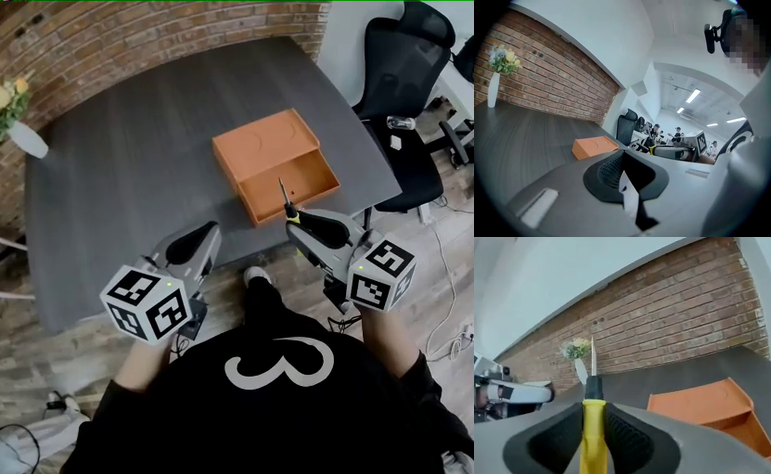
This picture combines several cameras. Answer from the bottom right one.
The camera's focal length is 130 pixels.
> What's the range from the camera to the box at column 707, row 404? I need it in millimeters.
Approximately 288 mm.
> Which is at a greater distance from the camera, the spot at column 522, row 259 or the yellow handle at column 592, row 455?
the spot at column 522, row 259
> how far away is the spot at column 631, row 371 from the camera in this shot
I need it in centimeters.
95.4 cm.
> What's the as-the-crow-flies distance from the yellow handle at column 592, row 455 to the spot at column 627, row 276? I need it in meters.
I get 0.937 m.
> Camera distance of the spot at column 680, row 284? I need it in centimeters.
Its depth is about 70.0 cm.
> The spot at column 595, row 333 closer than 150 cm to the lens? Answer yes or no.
yes
